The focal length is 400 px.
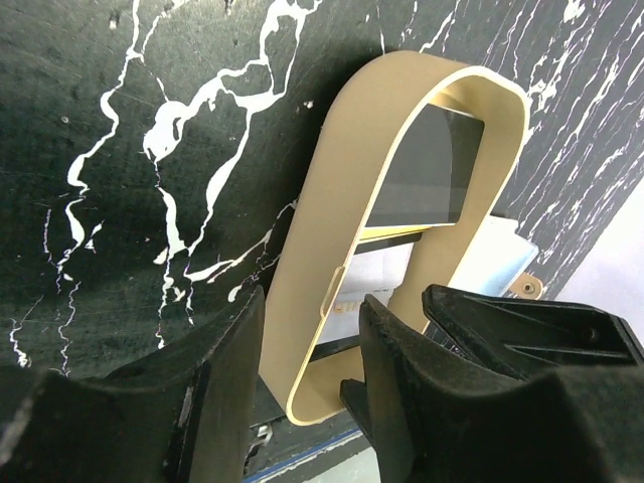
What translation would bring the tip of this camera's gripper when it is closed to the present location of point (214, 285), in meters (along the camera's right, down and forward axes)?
(-0.043, -0.001, 0.027)

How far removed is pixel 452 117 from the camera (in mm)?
178

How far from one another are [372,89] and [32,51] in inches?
3.99

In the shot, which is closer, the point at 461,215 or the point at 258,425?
the point at 461,215

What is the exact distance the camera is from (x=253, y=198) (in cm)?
16.4

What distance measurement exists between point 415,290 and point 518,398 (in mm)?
206

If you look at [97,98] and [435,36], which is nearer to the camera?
[97,98]

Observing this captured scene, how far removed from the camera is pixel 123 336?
16.1cm

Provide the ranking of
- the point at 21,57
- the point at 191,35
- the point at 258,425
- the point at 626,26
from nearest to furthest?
the point at 21,57 → the point at 191,35 → the point at 258,425 → the point at 626,26

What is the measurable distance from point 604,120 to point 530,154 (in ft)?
0.436

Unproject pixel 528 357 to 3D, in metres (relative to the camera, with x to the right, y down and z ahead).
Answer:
(0.088, 0.046, 0.160)

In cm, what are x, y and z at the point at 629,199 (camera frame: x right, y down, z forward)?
(52.1, -7.4, 64.5)

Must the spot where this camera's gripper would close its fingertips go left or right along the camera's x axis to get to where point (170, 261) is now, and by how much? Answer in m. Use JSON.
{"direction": "left", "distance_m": 0.055}

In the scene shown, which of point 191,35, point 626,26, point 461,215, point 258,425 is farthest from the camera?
point 626,26

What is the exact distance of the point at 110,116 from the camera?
115mm

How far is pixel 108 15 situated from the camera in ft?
0.335

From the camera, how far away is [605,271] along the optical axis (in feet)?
2.254

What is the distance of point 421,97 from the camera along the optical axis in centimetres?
12.9

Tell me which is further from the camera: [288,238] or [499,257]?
[499,257]

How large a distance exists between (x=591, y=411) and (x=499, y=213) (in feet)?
1.094

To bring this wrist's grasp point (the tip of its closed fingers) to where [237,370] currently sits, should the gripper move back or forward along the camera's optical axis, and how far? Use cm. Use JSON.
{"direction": "back", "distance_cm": 5.0}

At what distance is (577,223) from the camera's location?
0.515 meters

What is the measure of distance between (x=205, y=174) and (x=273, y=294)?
0.066 metres

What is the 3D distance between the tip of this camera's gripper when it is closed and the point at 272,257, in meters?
0.046

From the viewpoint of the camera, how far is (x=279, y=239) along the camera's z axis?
18.6 centimetres

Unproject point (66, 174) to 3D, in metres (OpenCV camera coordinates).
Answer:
(-0.073, -0.021, 0.116)

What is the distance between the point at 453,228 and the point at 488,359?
0.280 ft
